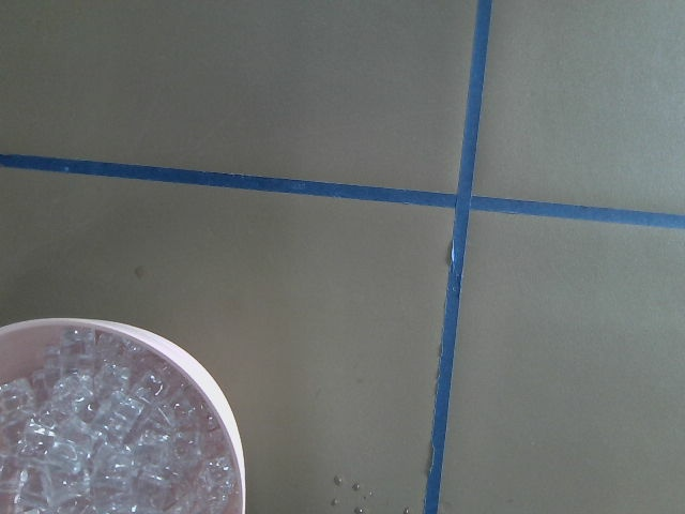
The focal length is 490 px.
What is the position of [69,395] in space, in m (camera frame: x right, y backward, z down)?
(-0.180, -0.324, 0.092)

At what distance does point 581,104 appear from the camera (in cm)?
35.9

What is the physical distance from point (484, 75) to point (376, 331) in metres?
0.202

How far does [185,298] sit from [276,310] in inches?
2.66

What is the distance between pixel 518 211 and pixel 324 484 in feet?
0.820

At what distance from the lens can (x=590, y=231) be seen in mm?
365

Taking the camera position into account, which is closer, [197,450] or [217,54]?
[197,450]

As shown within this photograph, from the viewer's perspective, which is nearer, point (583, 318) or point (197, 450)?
point (197, 450)

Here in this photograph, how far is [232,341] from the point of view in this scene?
1.204ft

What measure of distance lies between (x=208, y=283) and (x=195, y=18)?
0.626ft

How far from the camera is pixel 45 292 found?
36.4cm

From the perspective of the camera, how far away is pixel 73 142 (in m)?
0.359

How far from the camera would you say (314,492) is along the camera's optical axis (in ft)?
1.225

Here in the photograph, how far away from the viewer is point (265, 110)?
0.359m

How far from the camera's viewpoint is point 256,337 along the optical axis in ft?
1.205

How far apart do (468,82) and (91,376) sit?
32.8 centimetres

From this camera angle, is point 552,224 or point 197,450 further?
point 552,224

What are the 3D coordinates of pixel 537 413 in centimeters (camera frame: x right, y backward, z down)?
(14.6, -37.1, 11.9)

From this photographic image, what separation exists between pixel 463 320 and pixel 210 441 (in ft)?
0.646

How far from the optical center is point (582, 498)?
0.375 meters

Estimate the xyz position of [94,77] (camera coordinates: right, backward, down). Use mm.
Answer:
(-180, -356, -128)
